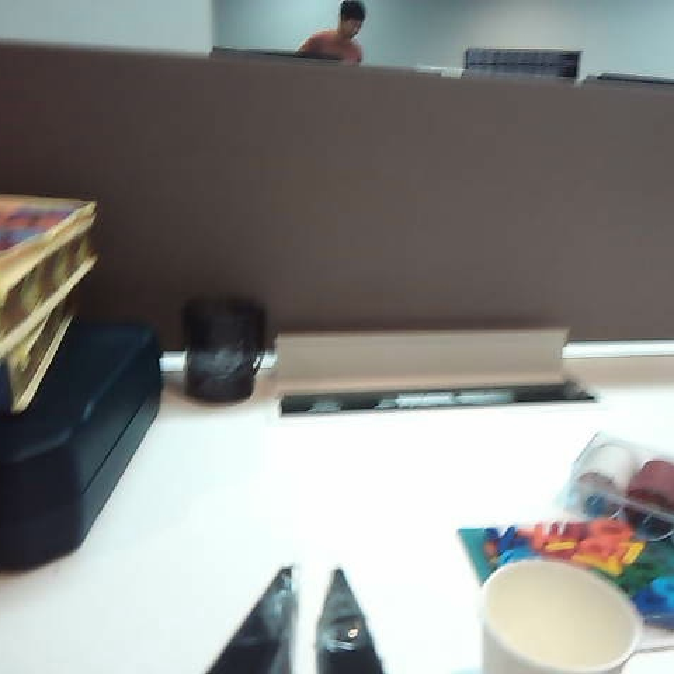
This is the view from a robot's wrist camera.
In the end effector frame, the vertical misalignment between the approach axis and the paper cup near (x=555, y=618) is 22 cm down.
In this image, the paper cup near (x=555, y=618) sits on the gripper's right.
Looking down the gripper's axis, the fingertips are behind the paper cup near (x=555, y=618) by 16 cm.
